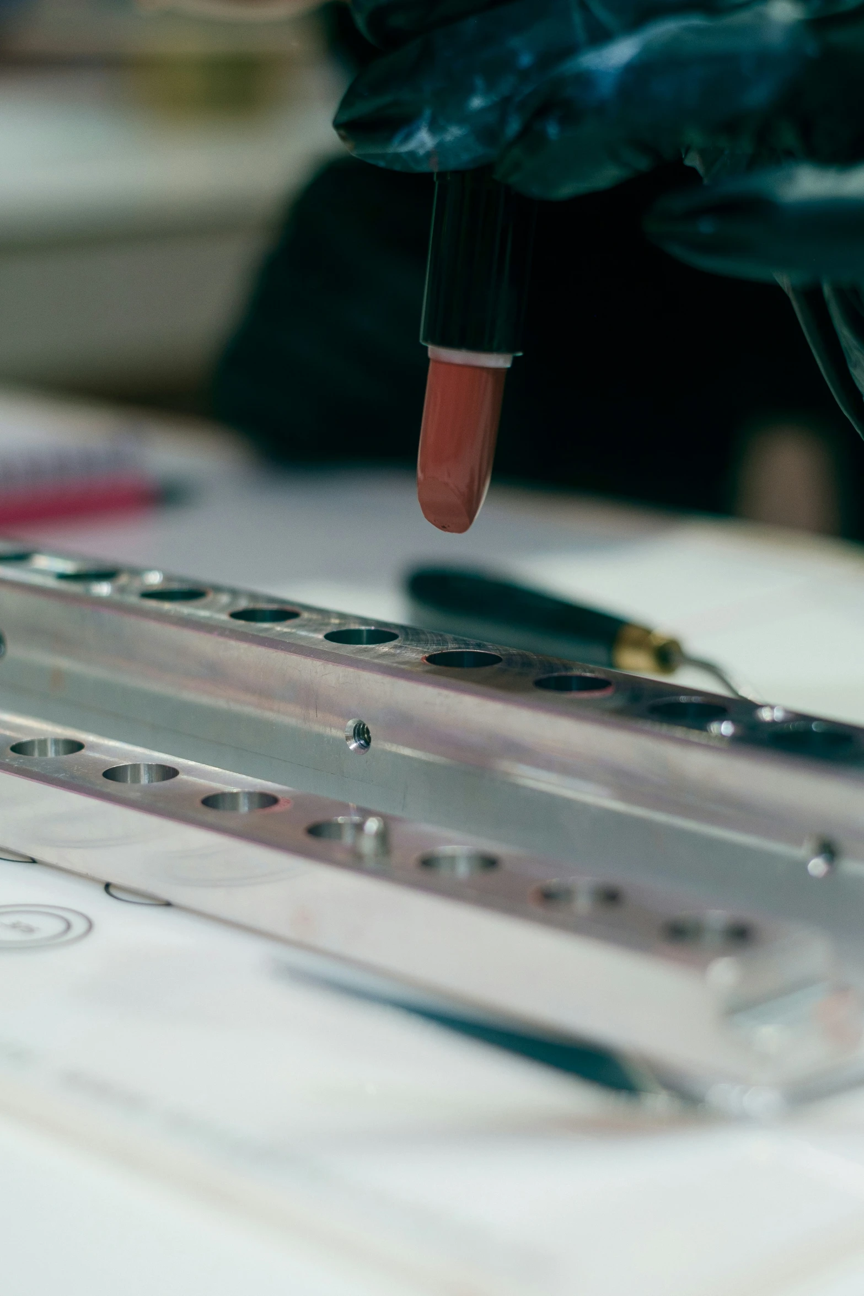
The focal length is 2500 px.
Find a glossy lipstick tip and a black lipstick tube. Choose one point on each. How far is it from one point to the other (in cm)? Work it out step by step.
Glossy lipstick tip: pixel (457, 442), depth: about 39.9 cm
Black lipstick tube: pixel (477, 264), depth: about 39.3 cm
Difference across the image: about 2.8 cm
Depth difference = 39.9 - 39.3 = 0.6 cm
Distance = sqrt(difference across the image^2 + depth difference^2) = sqrt(2.8^2 + 0.6^2) = 2.9 cm
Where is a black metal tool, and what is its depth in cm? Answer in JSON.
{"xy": [544, 625], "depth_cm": 51.5}
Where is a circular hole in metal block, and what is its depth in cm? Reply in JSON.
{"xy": [812, 739], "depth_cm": 39.2}
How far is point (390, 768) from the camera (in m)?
0.41
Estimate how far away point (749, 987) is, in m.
0.33
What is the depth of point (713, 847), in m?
0.38
